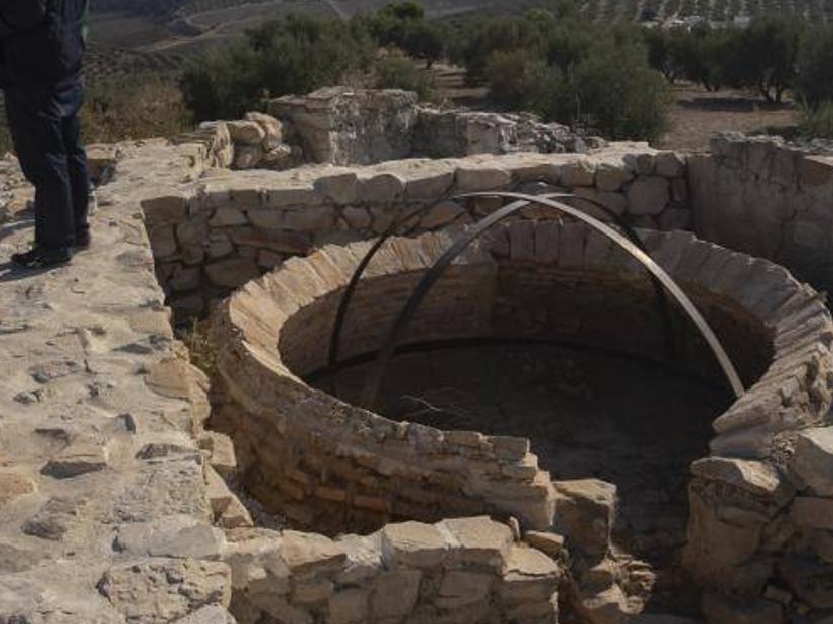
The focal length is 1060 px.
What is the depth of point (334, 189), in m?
6.859
